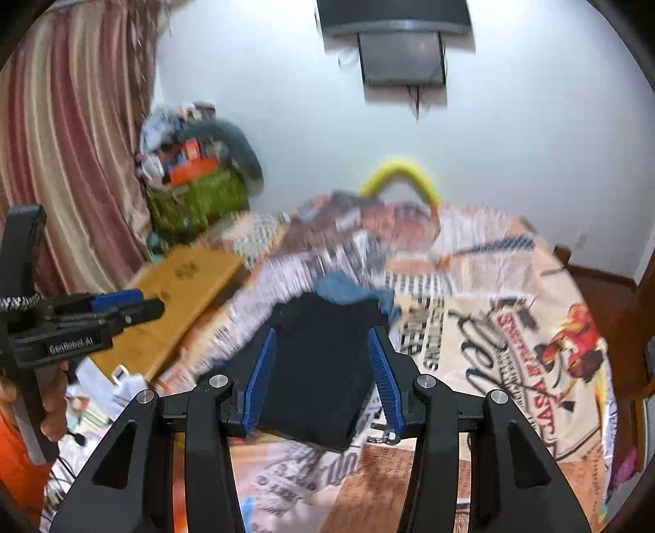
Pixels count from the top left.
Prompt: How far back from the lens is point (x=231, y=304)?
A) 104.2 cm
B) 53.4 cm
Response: B) 53.4 cm

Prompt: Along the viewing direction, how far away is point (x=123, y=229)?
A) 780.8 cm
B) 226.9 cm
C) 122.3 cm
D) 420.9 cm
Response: C) 122.3 cm

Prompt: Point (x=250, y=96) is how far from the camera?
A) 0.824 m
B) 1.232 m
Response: B) 1.232 m

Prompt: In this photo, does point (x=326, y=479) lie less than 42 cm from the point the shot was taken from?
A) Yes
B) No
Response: A) Yes

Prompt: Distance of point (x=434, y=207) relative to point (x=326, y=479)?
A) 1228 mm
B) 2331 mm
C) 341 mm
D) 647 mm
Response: D) 647 mm

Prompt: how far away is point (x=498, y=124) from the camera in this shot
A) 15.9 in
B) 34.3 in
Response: B) 34.3 in

